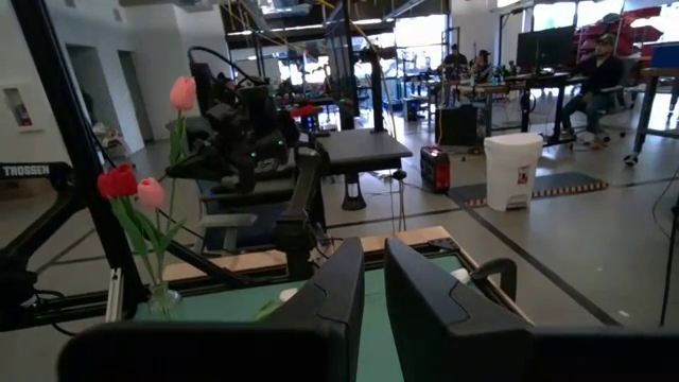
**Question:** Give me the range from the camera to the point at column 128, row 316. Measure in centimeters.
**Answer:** 70.8 cm

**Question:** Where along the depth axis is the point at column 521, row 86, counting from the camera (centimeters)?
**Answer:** 438.5 cm

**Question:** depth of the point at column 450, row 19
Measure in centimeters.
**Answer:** 526.2 cm

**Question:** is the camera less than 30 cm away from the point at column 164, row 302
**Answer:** nope

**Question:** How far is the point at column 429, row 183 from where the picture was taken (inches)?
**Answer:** 142.1 in

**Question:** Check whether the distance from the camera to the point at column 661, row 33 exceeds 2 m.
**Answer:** yep

